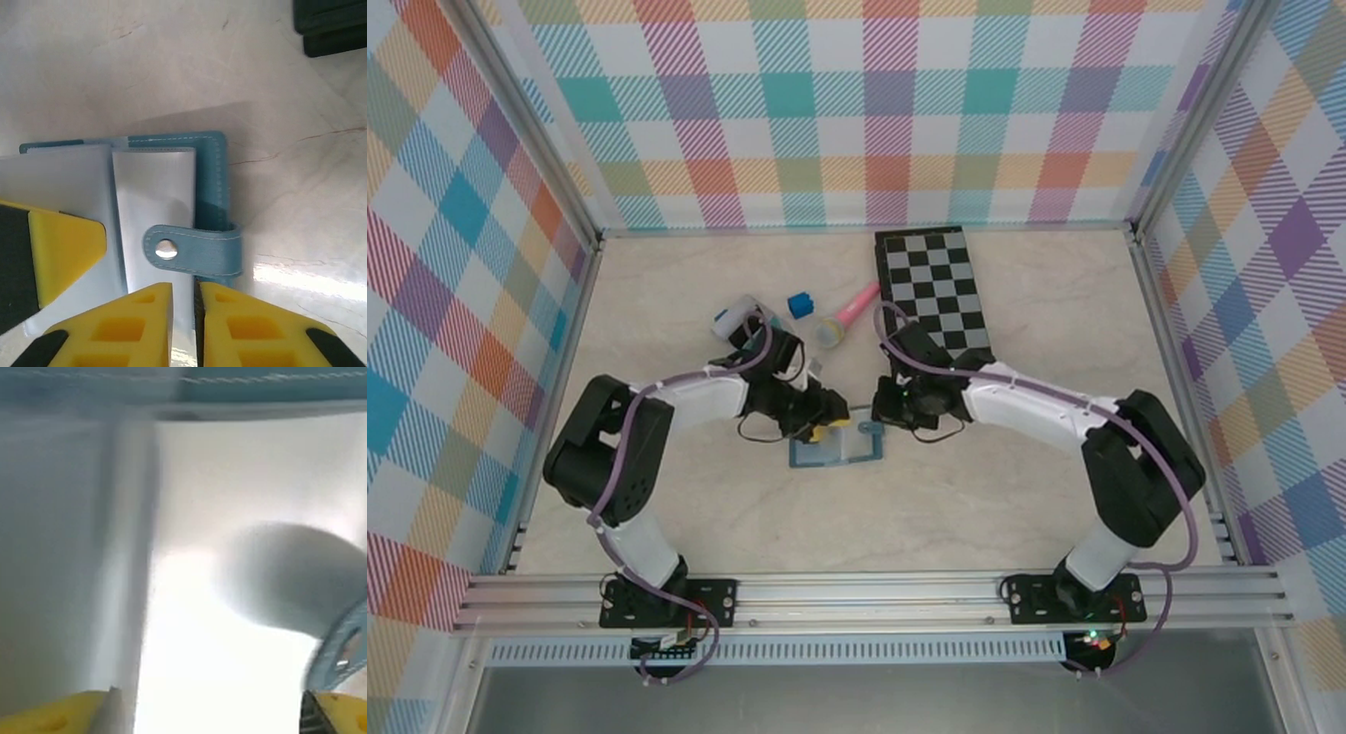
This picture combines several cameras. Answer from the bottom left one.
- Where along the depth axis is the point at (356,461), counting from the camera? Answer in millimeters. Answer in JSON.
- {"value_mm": 110}
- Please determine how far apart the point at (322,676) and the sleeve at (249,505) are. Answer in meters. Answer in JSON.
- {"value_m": 0.037}
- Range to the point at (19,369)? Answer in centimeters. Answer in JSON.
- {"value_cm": 8.0}
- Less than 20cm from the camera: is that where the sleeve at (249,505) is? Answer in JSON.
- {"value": true}
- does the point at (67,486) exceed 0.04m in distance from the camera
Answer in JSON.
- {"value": true}
